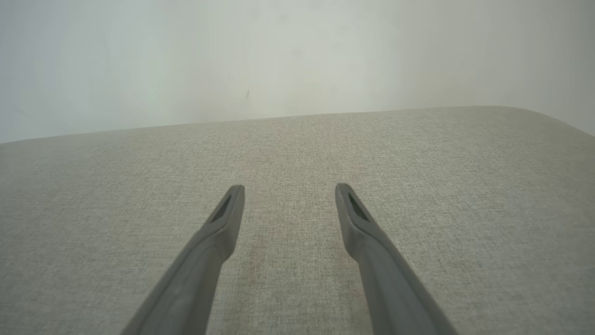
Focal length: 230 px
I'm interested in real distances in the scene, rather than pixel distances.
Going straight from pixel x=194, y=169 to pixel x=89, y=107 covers 50.5 cm.
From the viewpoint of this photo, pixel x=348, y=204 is 9.5 cm away.
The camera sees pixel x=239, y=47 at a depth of 43.0 cm.
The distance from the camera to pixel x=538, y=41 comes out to 40.2 cm.
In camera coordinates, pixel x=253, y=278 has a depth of 12.4 cm.
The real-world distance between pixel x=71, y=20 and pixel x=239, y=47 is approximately 32.8 cm.
